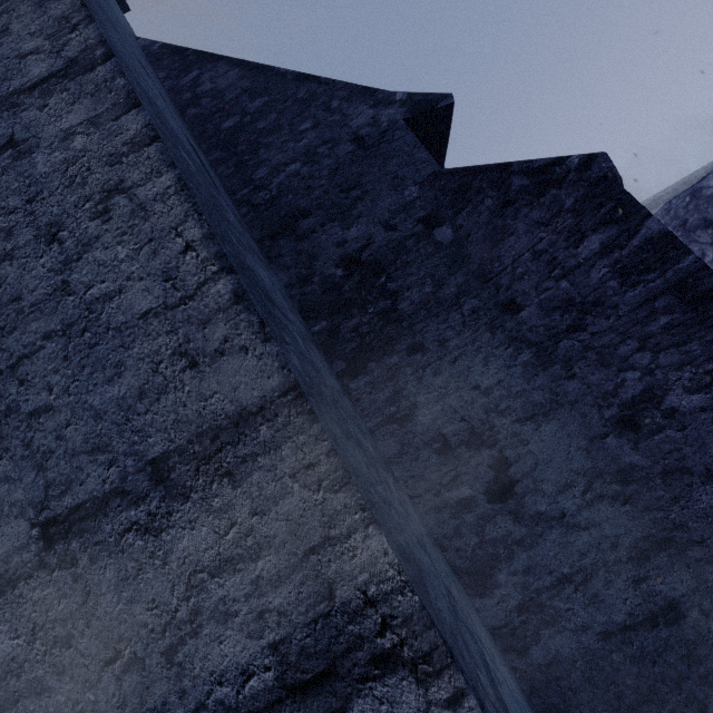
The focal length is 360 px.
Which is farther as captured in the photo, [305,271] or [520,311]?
[305,271]

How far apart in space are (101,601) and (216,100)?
606 cm

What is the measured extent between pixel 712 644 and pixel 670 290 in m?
3.03

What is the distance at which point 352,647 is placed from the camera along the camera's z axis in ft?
4.08

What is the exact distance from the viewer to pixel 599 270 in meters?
3.30

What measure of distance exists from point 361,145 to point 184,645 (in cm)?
507

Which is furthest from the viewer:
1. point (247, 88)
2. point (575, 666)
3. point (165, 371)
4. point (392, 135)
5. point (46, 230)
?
point (247, 88)

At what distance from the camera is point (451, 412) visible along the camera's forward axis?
3.73 m

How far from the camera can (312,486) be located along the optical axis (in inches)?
54.5

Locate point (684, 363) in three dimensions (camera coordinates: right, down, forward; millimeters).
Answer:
(2793, 62, 3035)

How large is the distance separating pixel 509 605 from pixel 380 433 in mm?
1938

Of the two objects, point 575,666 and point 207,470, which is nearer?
point 207,470

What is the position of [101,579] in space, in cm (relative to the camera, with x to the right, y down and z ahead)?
(-100, 88, 140)

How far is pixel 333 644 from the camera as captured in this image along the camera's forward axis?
1.25 meters

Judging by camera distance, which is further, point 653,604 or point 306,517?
point 653,604

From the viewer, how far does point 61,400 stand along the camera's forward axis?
5.26 ft

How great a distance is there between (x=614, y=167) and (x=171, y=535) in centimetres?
414

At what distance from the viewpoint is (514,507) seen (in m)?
3.46

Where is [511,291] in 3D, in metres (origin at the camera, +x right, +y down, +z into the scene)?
(1.67, -0.70, 3.83)

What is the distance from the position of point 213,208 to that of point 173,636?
217 centimetres

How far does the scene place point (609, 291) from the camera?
10.8 feet

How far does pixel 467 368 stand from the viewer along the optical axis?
3807mm

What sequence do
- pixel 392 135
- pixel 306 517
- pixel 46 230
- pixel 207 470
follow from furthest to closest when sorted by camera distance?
1. pixel 392 135
2. pixel 46 230
3. pixel 207 470
4. pixel 306 517
